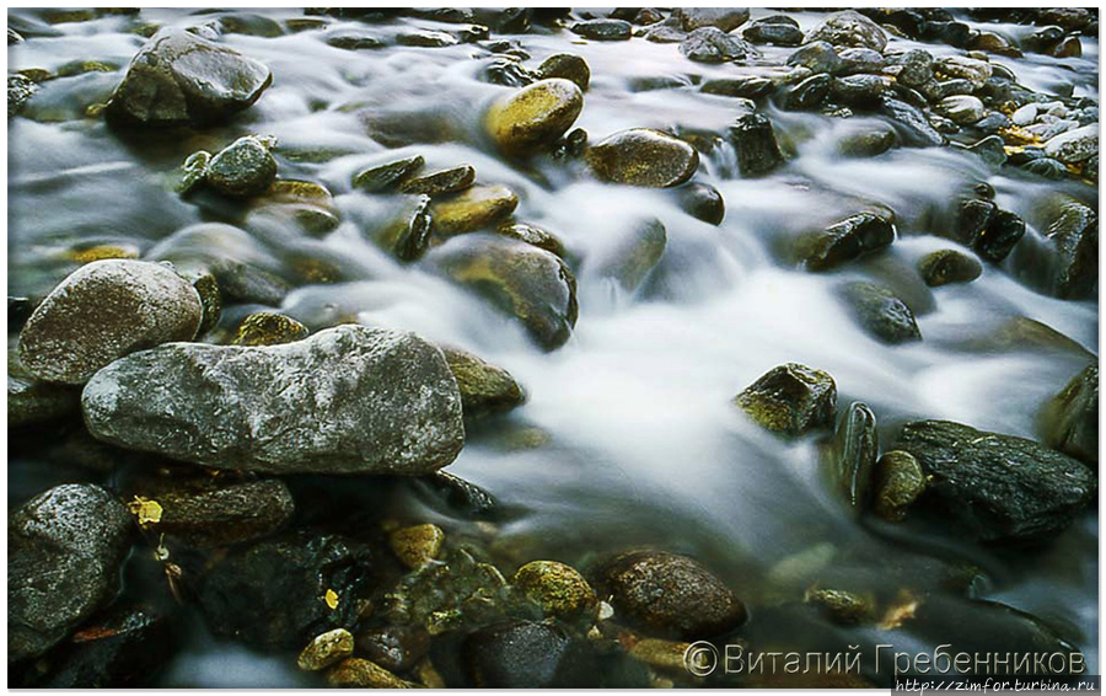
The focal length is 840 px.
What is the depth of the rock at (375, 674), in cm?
236.1
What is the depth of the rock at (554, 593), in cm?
263.5
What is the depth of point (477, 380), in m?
3.34
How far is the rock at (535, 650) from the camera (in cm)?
243.0
